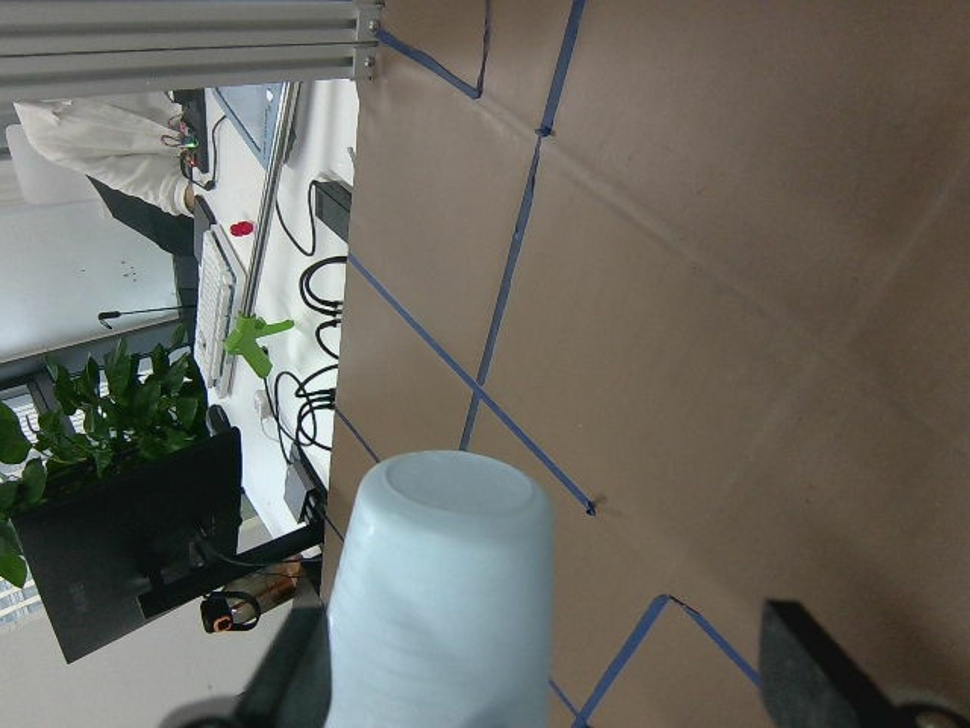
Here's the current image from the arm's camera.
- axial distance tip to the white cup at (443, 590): 2.0 cm
